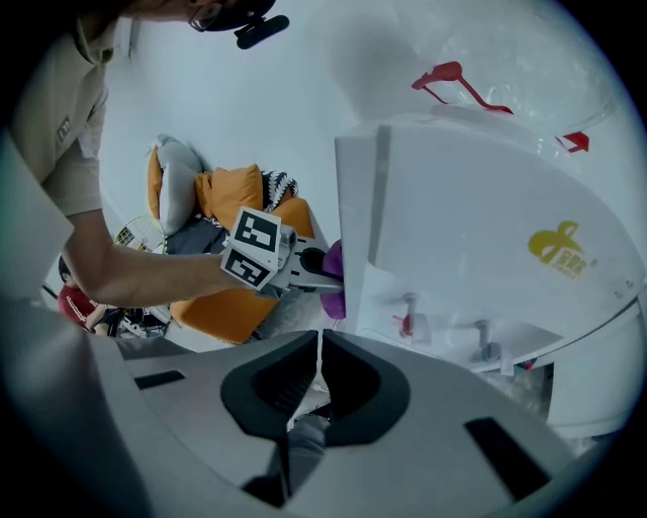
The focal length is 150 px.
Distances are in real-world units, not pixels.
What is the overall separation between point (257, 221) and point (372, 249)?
6.01 inches

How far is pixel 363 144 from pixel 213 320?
2.099 ft

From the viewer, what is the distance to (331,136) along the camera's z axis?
1.291 feet

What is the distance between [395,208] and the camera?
3.17 inches

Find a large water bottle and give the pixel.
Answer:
(485, 71)

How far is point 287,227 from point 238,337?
62.8cm

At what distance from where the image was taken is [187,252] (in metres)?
0.778

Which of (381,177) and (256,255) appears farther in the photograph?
(256,255)

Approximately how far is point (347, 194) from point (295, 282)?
0.157 meters

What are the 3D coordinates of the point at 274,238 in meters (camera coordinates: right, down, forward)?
(-0.066, -0.026, 0.195)

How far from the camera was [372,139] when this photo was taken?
0.205ft

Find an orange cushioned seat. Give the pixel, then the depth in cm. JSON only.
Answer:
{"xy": [224, 320], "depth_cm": 49.9}

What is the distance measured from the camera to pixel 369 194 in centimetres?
8.4

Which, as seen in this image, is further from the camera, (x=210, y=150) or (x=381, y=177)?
(x=210, y=150)

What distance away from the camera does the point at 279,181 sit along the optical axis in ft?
1.891

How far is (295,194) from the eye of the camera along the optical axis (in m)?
0.634

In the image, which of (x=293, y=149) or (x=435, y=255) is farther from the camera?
(x=293, y=149)

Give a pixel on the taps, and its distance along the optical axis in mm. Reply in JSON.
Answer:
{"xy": [407, 323], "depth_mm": 142}

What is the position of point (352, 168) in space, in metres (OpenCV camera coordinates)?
(0.016, -0.051, 0.079)

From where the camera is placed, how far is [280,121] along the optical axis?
42.3 cm
